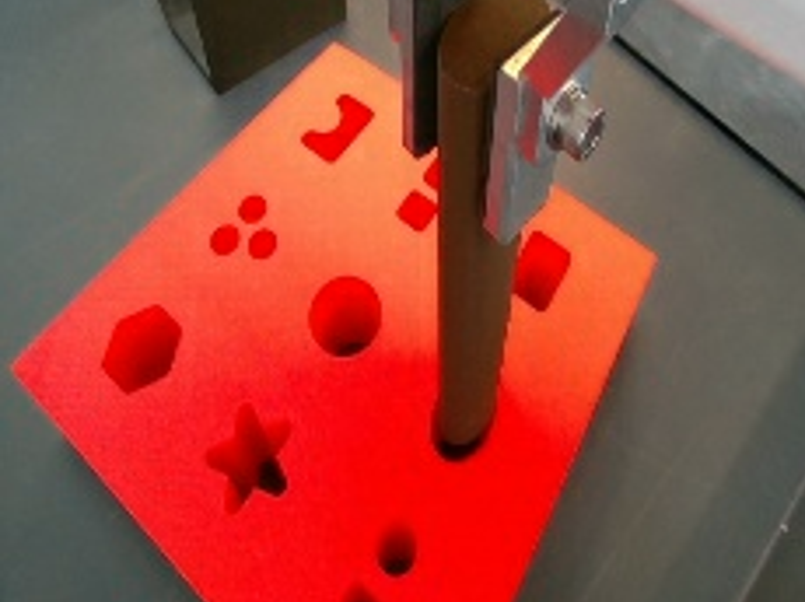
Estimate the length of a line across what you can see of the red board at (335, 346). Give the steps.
Physical span ≈ 22.6 cm
Endpoints: (182, 196), (538, 543)
Span in pixels = √((538 - 182)² + (543 - 196)²) = 497 px
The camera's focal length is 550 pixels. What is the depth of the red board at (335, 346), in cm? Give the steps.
Depth = focal length × physical span / span in pixels = 550 × 22.6 / 497 = 25.0 cm
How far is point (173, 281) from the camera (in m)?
0.274
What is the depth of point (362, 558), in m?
0.220
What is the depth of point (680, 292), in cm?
34.6
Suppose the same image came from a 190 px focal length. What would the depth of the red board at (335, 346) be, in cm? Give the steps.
Depth = focal length × physical span / span in pixels = 190 × 22.6 / 497 = 8.6 cm
